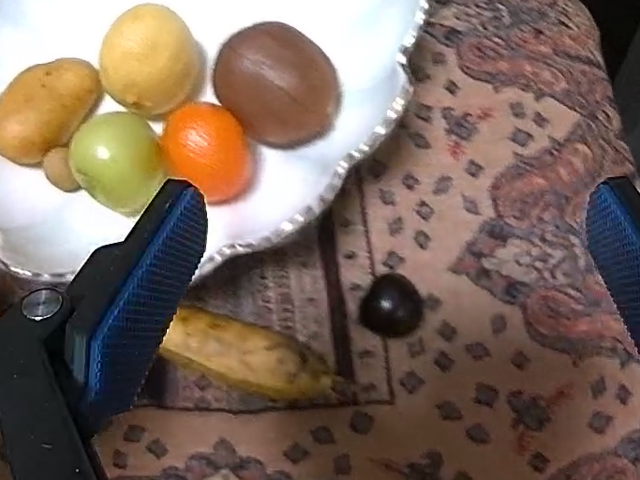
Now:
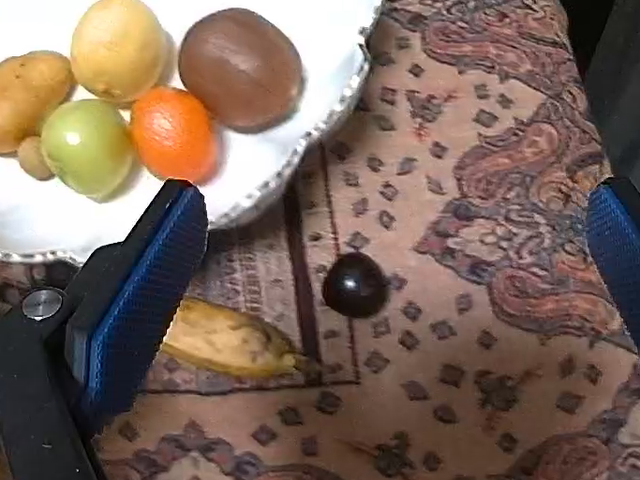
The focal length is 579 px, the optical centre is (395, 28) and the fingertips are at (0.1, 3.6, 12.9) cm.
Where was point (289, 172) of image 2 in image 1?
[330, 195]
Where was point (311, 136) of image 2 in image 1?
[353, 158]
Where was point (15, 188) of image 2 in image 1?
[41, 201]
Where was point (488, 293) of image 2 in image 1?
[522, 314]
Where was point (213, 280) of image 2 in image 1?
[245, 298]
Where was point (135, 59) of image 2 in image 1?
[166, 71]
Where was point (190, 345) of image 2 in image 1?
[223, 365]
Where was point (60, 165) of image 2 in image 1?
[88, 179]
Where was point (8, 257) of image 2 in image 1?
[38, 276]
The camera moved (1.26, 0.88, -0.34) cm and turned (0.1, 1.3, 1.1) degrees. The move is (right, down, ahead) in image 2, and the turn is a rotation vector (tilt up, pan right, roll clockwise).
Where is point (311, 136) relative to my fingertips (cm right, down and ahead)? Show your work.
In image 1: (353, 158)
Lens distortion: small
Corrected for the turn = (353, 158) rotated by (-0.1, -1.3, -1.1) degrees = (342, 160)
Parallax in x = 342 − 311 = 31 px
Pixels from centre = 342 − 395 = -53 px
Depth = (focal length × move right − pixels from centre × move ahead) / parallax = (579 × 1.26 − (-53) × (-0.34)) / 31 = (729.54 − 18.02) / 31 = 711.52 / 31 = 23.0 cm
Right of the camera = (x − centre x) × depth / focal length = (311 − 395) × 23.0 / 579 = -3.3 cm
Down from the camera = (y − centre y) × depth / focal length = (136 − 28) × 23.0 / 579 = 4.3 cm
Offset = (right, down, depth) − fingertips = (-3.3, 4.3, 23.0) − (0.1, 3.6, 12.9) = (-3.4, 0.7, 10.1) cm
Between the fingers? no
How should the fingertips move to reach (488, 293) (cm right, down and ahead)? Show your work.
In image 1: (522, 314)
Lens distortion: too large to triangulate
Estimated depth ≈ 23.9 cm
Right of the camera ≈ 4.2 cm
Down from the camera ≈ 12.0 cm
Offset = (right, down, depth) − fingertips = (4.2, 12.0, 23.9) − (0.1, 3.6, 12.9) = (4.1, 8.4, 11.0) cm
Between the fingers? no
